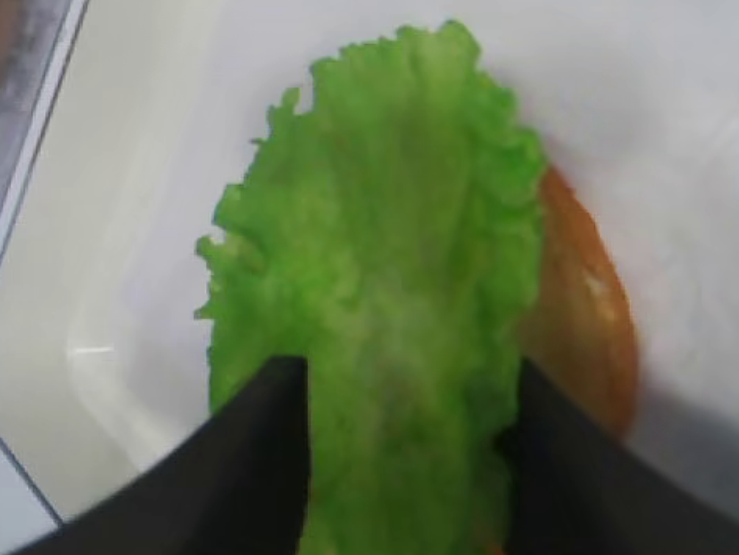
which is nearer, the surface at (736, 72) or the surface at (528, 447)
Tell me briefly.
The surface at (528, 447), it seems.
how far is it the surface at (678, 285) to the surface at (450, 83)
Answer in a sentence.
That's roughly 57 millimeters.
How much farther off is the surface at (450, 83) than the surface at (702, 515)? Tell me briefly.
Around 56 millimeters, I think.
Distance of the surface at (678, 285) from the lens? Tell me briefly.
140 millimeters, roughly.
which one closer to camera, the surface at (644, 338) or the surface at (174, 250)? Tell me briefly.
the surface at (644, 338)
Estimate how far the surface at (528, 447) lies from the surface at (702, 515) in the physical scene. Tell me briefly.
About 26 millimeters, straight-line.
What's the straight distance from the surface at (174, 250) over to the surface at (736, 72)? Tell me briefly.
Around 156 millimeters, point to point.
